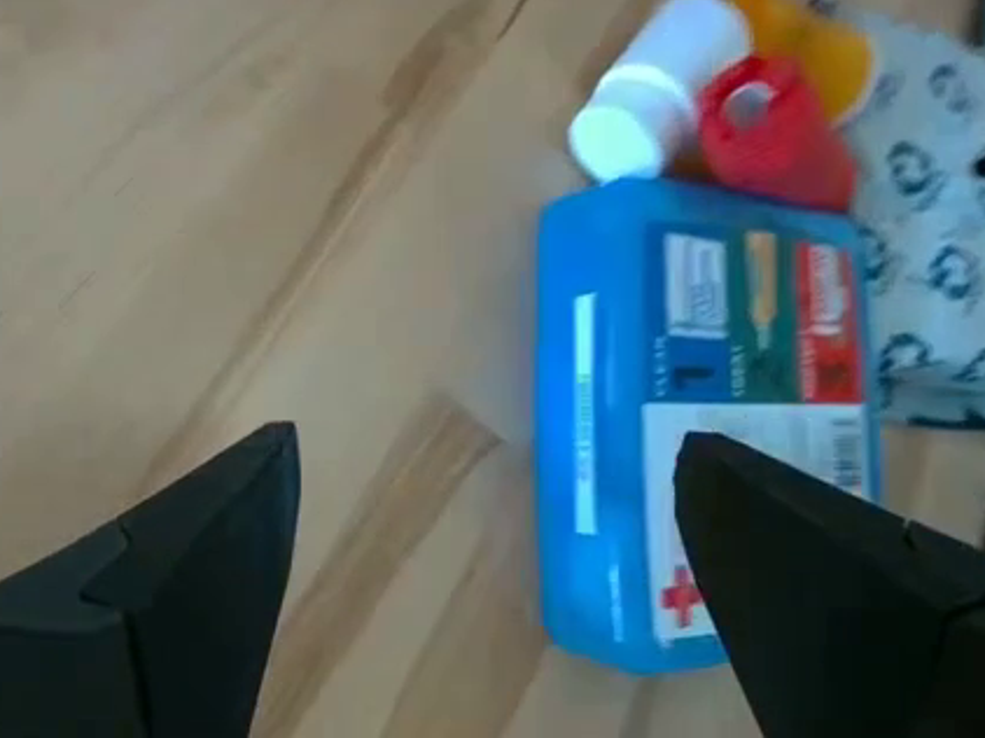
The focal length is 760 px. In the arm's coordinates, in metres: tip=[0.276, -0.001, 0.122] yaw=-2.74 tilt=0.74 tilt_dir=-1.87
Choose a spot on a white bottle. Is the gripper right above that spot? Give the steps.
White bottle: at (643, 87)
Where the gripper would land: (240, 465)
Gap right in the image ≈ 0.117 m
Gap up in the image ≈ 0.124 m
Image right, in the arm's axes = (cos(yaw), sin(yaw)) = (cos(-2.74), sin(-2.74)) = (-0.920, -0.391)
Image up, in the arm's axes = (-sin(yaw), cos(yaw)) = (0.391, -0.920)
Move = gap right · image right + gap up · image up = 0.117 · (-0.920, -0.391) + 0.124 · (0.391, -0.920) = (-0.059, -0.160) m
New position = tip + move = (0.276, -0.001) + (-0.059, -0.160) = (0.217, -0.161) m
Distance to move = √((-0.059)² + (-0.160)²) = 0.171 m
Lined up (within 0.02 m)? 0.171 ≥ 0.02, so no
